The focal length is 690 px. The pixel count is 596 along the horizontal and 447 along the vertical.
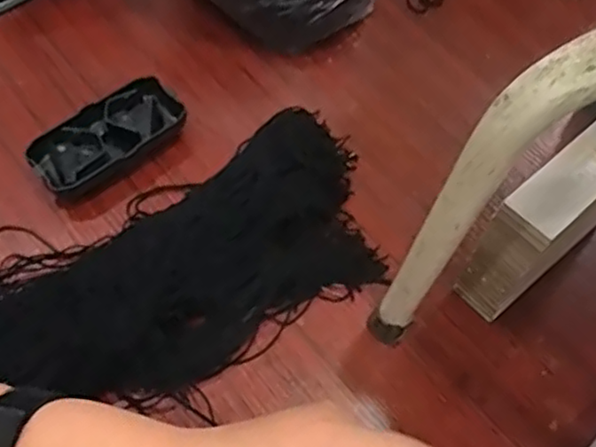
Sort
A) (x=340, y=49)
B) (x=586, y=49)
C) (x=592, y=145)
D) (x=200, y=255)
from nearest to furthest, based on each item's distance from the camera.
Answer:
1. (x=586, y=49)
2. (x=592, y=145)
3. (x=200, y=255)
4. (x=340, y=49)

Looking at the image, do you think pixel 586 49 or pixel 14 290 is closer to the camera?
pixel 586 49

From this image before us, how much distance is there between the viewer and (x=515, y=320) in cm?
45.0

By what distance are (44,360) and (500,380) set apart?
274 millimetres

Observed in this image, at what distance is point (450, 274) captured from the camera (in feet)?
1.518

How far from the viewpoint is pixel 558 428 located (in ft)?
1.360

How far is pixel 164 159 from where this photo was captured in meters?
0.505

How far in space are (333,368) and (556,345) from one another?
0.466 feet

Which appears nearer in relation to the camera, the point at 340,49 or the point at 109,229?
the point at 109,229

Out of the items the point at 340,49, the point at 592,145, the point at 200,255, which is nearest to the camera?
the point at 592,145

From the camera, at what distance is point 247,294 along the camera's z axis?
43.7cm

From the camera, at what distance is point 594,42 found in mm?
221

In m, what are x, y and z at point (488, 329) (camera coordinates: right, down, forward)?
(0.122, 0.068, 0.447)

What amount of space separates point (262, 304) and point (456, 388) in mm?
130

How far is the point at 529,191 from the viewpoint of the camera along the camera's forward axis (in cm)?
37.4

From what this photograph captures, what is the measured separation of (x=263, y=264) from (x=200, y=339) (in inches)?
2.43

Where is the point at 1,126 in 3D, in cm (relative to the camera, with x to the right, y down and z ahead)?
(-22.5, -7.4, 51.7)

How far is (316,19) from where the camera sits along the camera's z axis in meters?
0.531

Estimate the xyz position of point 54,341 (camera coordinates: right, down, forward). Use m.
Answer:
(-0.142, 0.069, 0.399)

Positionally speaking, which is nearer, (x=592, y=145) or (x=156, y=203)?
(x=592, y=145)

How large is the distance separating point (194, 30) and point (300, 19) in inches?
3.72

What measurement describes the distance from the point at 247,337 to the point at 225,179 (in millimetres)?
105

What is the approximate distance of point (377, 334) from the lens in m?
0.438
